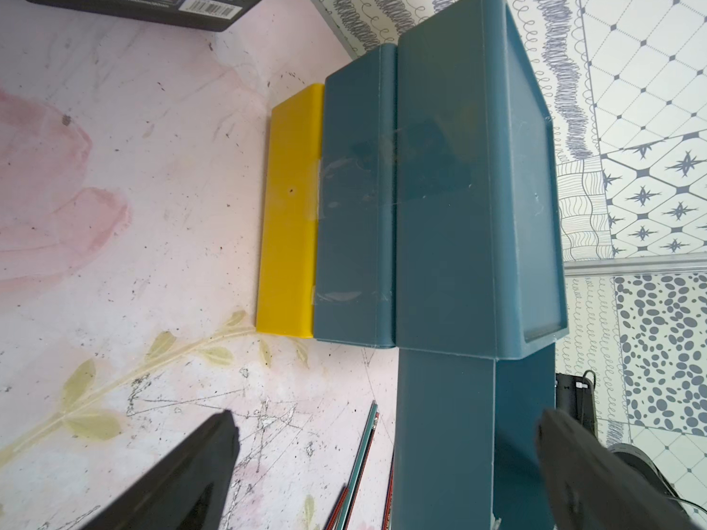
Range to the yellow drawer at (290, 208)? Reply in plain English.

Estimated at 0.276 m.

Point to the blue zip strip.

I can't answer that: there isn't a blue zip strip in the photo.

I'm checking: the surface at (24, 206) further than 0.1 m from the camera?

yes

